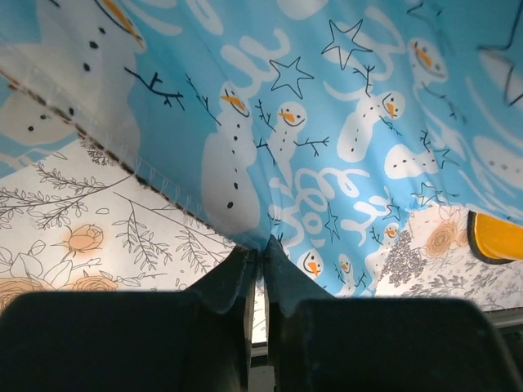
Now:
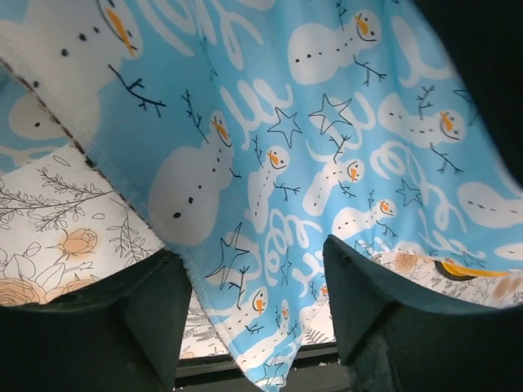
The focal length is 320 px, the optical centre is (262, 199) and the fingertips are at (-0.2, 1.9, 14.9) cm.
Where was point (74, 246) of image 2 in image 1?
[80, 242]
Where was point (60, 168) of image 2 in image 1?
[57, 162]
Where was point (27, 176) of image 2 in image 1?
[23, 174]
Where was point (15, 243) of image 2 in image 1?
[18, 242]
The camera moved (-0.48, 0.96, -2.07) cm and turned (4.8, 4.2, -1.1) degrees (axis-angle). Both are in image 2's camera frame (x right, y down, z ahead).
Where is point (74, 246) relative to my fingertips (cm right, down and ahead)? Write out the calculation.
In image 1: (80, 242)
Lens distortion: small
Corrected for the turn = (80, 242) rotated by (-4.8, -4.2, 1.1) degrees = (43, 268)
Disparity in x = 43 − 74 = -31 px
Pixels from centre = 43 − 262 = -219 px
Depth = (focal length × move right − pixels from centre × move ahead) ÷ disparity = (320 × (-0.48) − (-219) × (-2.07)) ÷ (-31) = (-153.6 − 453.33) ÷ (-31) = -606.93 ÷ (-31) = 19.6 cm
Right of the camera ≈ -11.7 cm
Down from the camera ≈ 2.9 cm
From the fingertips = (right, down, depth) − fingertips = (-11.7, 2.9, 19.6) − (-0.2, 1.9, 14.9) = (-11.5, 1.0, 4.7) cm
Would the fingertips close on that exact spot? no
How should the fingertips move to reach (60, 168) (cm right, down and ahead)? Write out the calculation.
In image 1: (57, 162)
Lens distortion: small
Corrected for the turn = (57, 162) rotated by (-4.8, -4.2, 1.1) degrees = (24, 183)
Disparity in x = 24 − 60 = -36 px
Pixels from centre = 24 − 262 = -238 px
Depth = (focal length × move right − pixels from centre × move ahead) ÷ disparity = (320 × (-0.48) − (-238) × (-2.07)) ÷ (-36) = (-153.6 − 492.66) ÷ (-36) = -646.26 ÷ (-36) = 18.0 cm
Right of the camera ≈ -11.6 cm
Down from the camera ≈ -1.7 cm
From the fingertips = (right, down, depth) − fingertips = (-11.6, -1.7, 18.0) − (-0.2, 1.9, 14.9) = (-11.4, -3.6, 3.1) cm
Would the fingertips close on that exact spot? no
